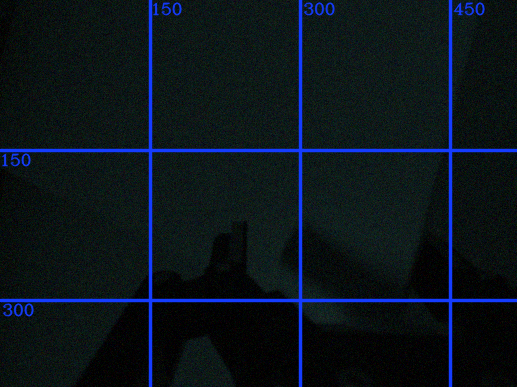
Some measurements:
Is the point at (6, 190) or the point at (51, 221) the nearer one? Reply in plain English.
The point at (51, 221) is nearer the lens.
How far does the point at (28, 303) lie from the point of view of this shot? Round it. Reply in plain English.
Somewhere near 56 cm.
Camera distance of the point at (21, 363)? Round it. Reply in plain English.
55 cm from the camera.
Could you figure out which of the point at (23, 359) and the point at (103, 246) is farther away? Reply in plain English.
Farther: the point at (23, 359)
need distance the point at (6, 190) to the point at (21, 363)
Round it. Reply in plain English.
Straight line: 30 cm.
